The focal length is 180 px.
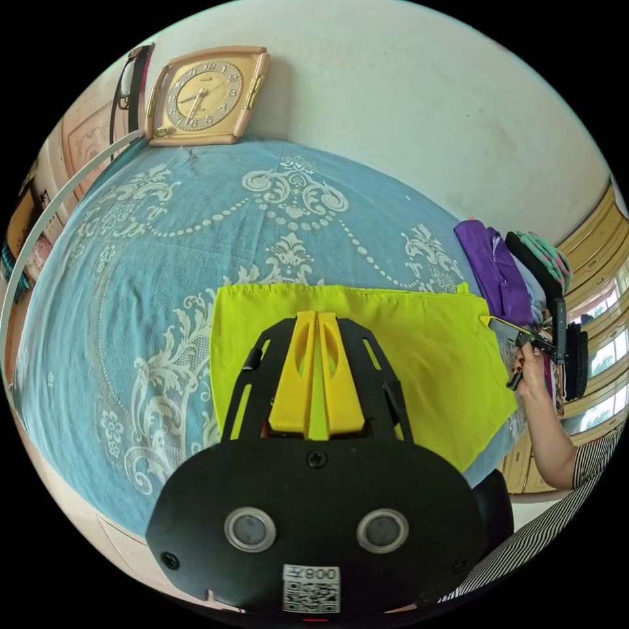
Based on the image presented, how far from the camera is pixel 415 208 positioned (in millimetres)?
532

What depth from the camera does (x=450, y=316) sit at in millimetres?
356

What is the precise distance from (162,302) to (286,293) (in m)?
0.179

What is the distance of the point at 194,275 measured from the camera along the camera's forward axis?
229 millimetres

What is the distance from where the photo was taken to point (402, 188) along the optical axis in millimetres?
564

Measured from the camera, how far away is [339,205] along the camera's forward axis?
0.390 metres

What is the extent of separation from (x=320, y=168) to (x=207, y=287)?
1.588 feet

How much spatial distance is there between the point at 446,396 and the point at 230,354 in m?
0.373

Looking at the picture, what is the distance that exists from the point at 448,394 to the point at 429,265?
32.4cm

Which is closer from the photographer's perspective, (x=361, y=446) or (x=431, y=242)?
(x=361, y=446)

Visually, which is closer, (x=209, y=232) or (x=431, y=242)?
(x=209, y=232)

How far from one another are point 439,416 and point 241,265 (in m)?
0.427

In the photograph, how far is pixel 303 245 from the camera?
31.0 cm

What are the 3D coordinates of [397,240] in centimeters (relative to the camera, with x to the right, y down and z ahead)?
(20.2, -19.9, 40.9)

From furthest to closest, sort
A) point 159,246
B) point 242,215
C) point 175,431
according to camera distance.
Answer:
point 242,215
point 159,246
point 175,431

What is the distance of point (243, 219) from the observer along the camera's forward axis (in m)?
0.291

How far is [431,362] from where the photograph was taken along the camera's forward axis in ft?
0.981

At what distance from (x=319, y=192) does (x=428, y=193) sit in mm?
629

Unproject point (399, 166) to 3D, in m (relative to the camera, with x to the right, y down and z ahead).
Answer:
(0.336, -0.623, 0.543)

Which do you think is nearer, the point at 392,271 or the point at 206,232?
the point at 206,232

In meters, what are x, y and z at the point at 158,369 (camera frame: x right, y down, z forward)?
(-0.195, 0.061, 0.170)

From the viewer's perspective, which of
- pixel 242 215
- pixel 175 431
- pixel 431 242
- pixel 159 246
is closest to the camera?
pixel 175 431

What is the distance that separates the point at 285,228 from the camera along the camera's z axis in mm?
312
